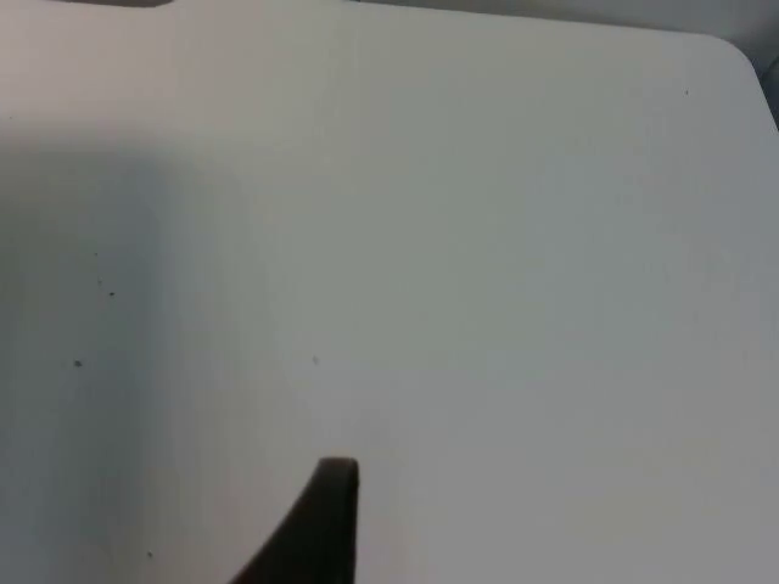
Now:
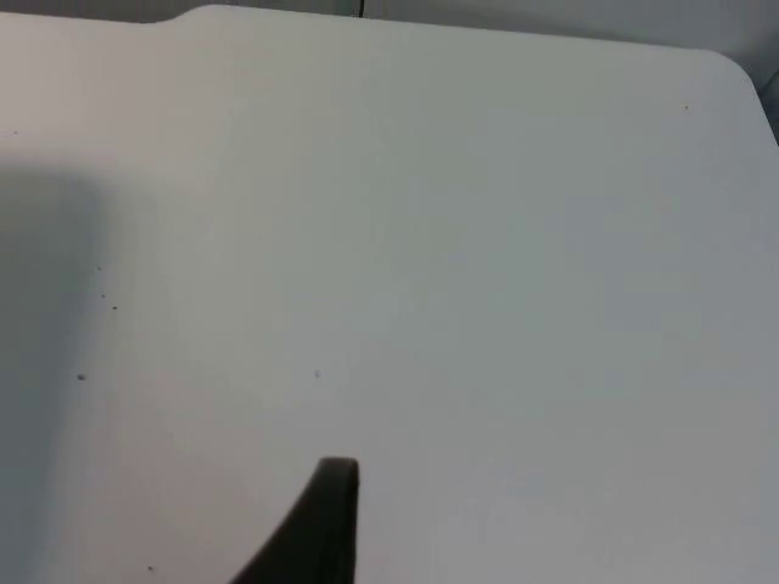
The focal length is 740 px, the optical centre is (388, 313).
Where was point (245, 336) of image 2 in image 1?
[242, 323]
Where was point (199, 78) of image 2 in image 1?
[195, 63]
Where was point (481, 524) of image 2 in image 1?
[479, 511]
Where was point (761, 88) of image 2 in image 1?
[762, 73]
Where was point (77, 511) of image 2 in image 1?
[75, 498]
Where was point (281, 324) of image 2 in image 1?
[279, 311]
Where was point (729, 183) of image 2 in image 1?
[729, 169]
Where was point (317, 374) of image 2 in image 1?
[315, 361]
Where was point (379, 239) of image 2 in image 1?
[377, 226]
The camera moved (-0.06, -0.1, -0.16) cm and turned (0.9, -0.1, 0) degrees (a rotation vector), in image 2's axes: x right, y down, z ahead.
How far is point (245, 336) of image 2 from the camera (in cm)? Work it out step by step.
Match in image 1: (242, 323)
Lens distortion: small
Without the rotation = (242, 323) rotated by (-0.9, 0.1, 0) degrees = (243, 335)
Disparity in x = 243 − 245 = -2 px, too small to triangulate
Estimated depth ≈ 45.9 cm
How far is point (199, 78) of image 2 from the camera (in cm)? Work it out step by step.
Match in image 1: (195, 63)
Lens distortion: small
Without the rotation = (195, 63) rotated by (-0.9, 0.1, 0) degrees = (197, 76)
Disparity in x = 197 − 199 = -2 px, too small to triangulate
Estimated depth ≈ 55.4 cm
